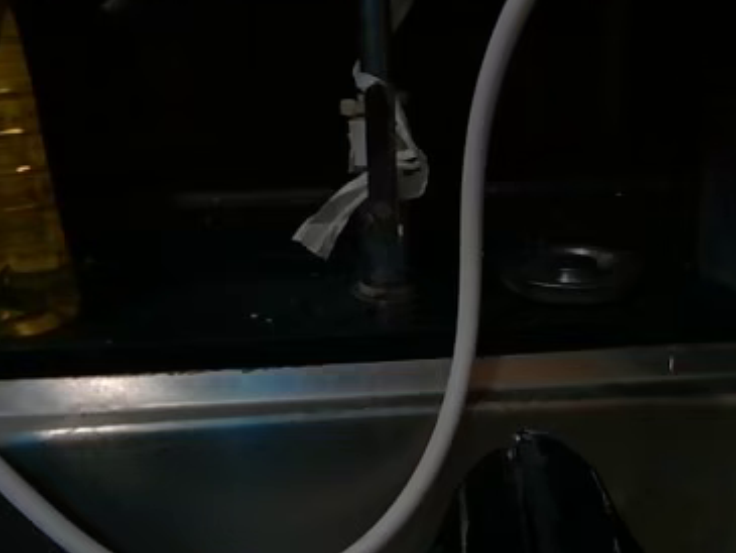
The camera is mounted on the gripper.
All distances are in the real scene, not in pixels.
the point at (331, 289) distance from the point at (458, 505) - 38.4 centimetres
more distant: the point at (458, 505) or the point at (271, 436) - the point at (271, 436)
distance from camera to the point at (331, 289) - 47.1 centimetres
